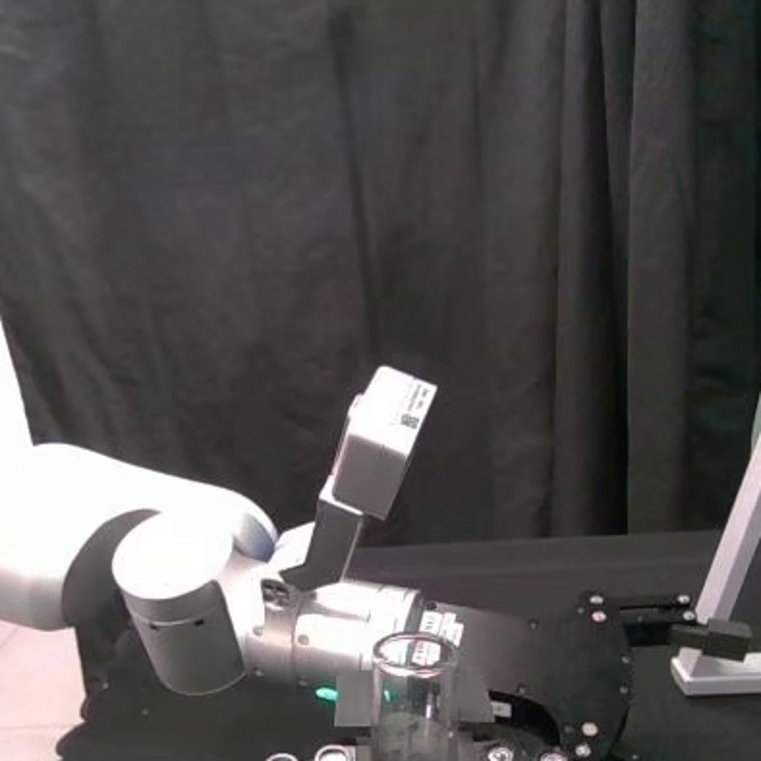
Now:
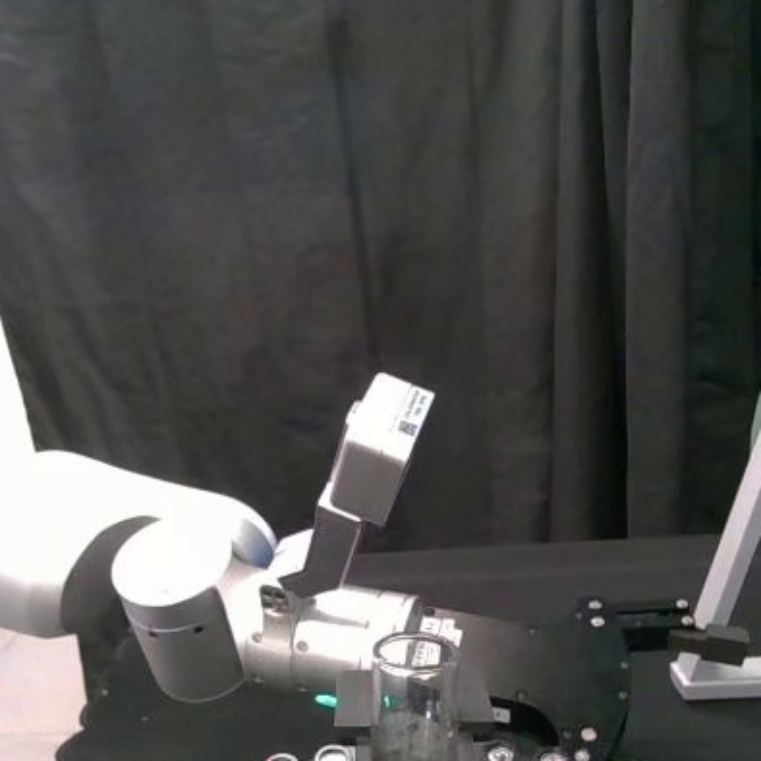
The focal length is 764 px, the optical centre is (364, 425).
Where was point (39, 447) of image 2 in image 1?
[37, 439]
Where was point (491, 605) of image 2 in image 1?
[492, 599]
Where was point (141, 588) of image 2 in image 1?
[142, 581]
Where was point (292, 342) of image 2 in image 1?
[293, 336]
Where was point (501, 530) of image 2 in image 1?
[501, 525]
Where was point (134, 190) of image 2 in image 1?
[135, 183]
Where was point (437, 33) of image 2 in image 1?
[440, 26]
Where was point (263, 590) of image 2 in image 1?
[264, 583]
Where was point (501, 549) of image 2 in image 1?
[502, 544]
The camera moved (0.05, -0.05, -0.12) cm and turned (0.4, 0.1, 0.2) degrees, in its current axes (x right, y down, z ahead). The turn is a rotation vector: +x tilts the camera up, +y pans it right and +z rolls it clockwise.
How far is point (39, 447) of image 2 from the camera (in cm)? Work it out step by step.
In image 1: (37, 439)
Lens distortion: small
Without the rotation = (37, 439) rotated by (-0.4, -0.1, -0.2) degrees = (35, 445)
Parallax in x = 35 - 39 = -4 px, too small to triangulate
Depth: about 124.7 cm
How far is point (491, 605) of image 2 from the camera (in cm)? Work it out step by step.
In image 1: (492, 599)
Lens distortion: small
Without the rotation = (492, 599) rotated by (-0.4, -0.1, -0.2) degrees = (491, 604)
Parallax in y = 604 - 605 = -1 px, too small to triangulate
Depth: about 62.4 cm
